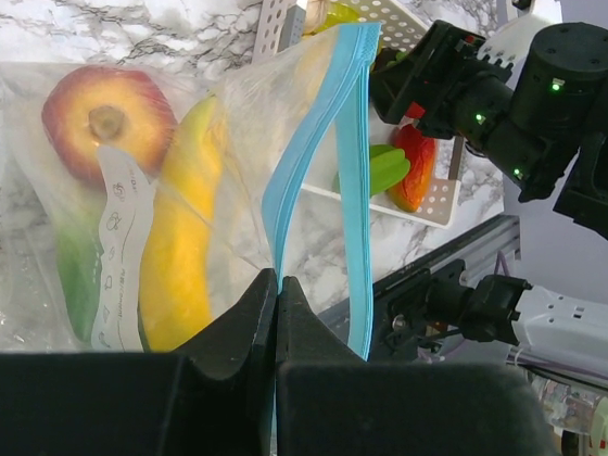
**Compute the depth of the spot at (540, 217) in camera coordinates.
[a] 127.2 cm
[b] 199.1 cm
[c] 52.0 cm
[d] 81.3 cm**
[d] 81.3 cm

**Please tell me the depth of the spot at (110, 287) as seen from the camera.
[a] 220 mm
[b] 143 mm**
[a] 220 mm

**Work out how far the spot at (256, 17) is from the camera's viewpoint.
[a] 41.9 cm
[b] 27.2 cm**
[a] 41.9 cm

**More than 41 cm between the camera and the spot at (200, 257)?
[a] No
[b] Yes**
[a] No

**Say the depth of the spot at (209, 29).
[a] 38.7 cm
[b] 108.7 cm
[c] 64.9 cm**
[a] 38.7 cm

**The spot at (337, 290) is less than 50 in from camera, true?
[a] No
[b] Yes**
[b] Yes

